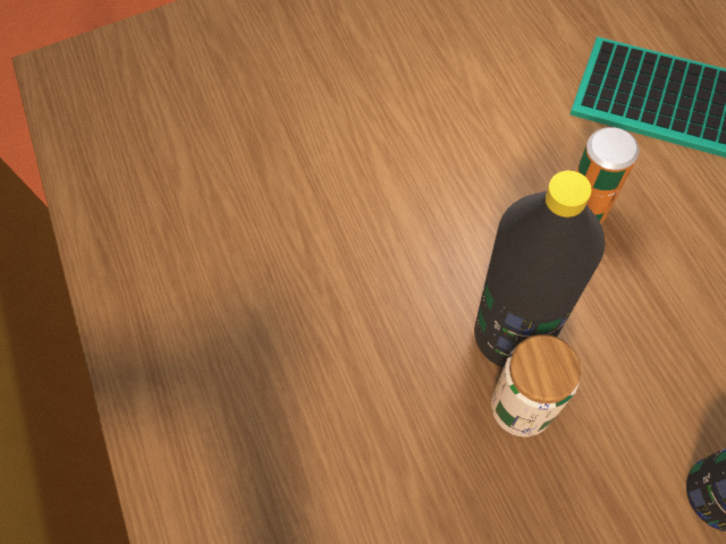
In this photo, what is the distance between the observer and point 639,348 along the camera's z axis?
77.1 centimetres

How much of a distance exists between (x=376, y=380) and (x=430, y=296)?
119 mm

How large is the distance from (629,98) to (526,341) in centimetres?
43.8

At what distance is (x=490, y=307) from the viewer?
66.9 centimetres

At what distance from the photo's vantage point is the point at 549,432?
0.739 metres

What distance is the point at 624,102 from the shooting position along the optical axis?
0.888m

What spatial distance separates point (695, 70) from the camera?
35.51 inches

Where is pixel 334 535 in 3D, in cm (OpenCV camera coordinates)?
(-3.0, 26.9, 71.0)

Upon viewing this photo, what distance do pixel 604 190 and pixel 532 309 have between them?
0.223 metres

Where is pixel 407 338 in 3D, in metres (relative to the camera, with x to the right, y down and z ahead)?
(0.051, 0.076, 0.793)

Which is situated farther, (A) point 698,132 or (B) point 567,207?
(A) point 698,132

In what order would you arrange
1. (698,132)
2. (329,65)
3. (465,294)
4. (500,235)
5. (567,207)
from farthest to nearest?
1. (329,65)
2. (698,132)
3. (465,294)
4. (500,235)
5. (567,207)

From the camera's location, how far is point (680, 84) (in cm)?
89.5

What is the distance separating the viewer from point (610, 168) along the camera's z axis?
28.29 inches

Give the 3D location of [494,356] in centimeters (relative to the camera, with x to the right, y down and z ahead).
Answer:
(14.2, 9.2, 75.6)

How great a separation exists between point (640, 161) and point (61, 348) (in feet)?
2.951

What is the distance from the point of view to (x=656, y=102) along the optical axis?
88.5 centimetres

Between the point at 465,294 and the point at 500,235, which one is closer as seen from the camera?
the point at 500,235

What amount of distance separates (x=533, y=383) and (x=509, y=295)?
8.1 cm

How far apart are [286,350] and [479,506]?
268mm

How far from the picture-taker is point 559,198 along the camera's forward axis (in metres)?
0.503

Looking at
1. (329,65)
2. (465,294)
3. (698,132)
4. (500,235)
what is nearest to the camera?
(500,235)
